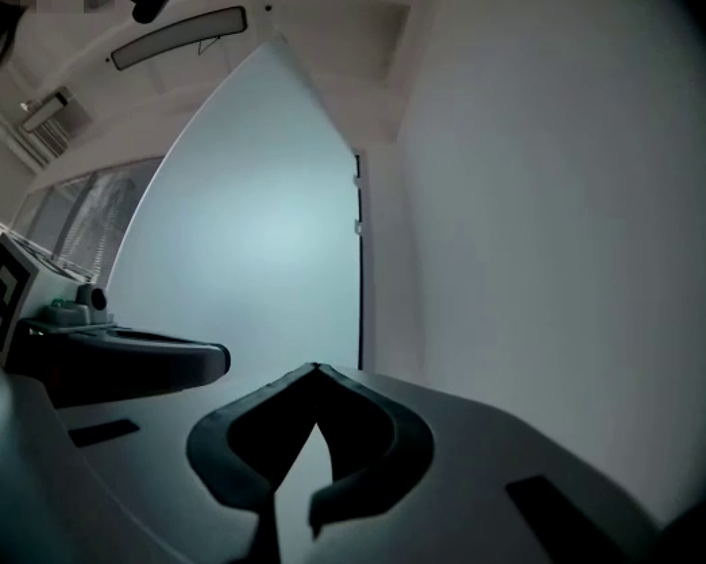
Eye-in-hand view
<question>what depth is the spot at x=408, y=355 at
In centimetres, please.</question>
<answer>About 94.7 cm.</answer>
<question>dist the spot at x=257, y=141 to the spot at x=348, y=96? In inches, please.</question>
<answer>About 70.0 in.</answer>
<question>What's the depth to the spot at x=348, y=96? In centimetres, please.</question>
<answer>About 148.8 cm.</answer>
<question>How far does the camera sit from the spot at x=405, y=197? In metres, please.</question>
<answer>About 1.185 m.</answer>
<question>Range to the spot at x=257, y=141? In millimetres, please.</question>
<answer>About 398 mm.</answer>
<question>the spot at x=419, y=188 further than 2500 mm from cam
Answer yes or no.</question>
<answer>No.</answer>
